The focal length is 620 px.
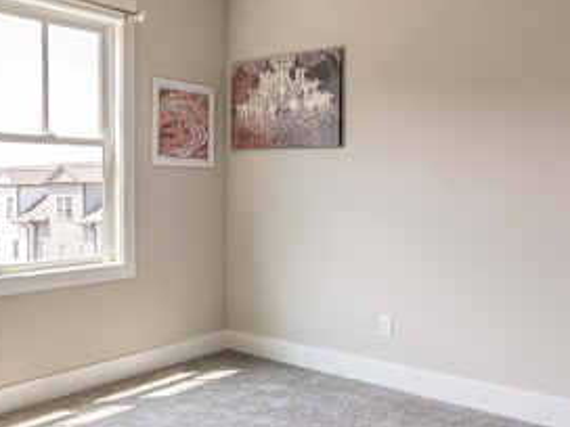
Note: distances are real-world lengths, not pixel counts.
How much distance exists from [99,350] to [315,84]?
83.9 inches

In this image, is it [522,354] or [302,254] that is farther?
[302,254]

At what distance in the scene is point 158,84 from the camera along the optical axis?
400 cm

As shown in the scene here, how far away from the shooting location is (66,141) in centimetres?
355

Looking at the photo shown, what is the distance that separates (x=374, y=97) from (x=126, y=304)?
1993mm

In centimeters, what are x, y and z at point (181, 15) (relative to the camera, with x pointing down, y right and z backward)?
(-135, -71, -414)

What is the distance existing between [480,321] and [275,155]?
1.69 metres

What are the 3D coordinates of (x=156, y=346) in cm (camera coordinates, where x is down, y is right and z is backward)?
(86, -85, -407)

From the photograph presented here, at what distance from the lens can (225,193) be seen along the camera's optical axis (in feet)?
14.9

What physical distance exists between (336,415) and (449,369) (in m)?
0.72

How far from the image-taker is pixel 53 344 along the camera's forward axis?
347cm

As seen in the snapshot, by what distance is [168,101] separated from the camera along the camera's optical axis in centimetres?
408

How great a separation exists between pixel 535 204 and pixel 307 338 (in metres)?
1.69

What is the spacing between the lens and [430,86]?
3.56 meters

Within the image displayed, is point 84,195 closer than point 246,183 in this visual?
Yes

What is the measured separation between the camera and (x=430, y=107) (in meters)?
3.58

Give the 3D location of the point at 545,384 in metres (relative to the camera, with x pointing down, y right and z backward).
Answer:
(0.85, 1.31, -3.25)

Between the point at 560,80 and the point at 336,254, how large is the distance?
1627mm

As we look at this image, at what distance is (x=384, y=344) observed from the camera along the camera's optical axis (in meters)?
3.79

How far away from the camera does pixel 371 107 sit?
3795mm

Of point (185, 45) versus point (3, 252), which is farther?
point (185, 45)
